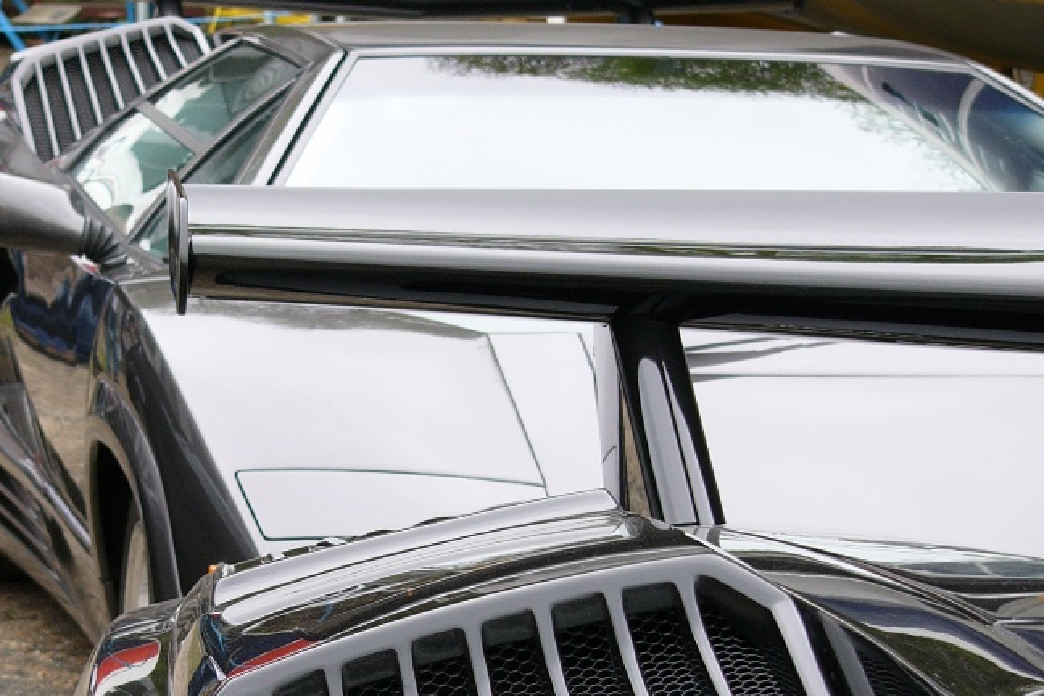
| Euclidean distance the car roof at (625, 39) to the side window glass at (213, 173) | 2.3 feet |
| longest extent of the car roof at (625, 39) | 3.9 feet |
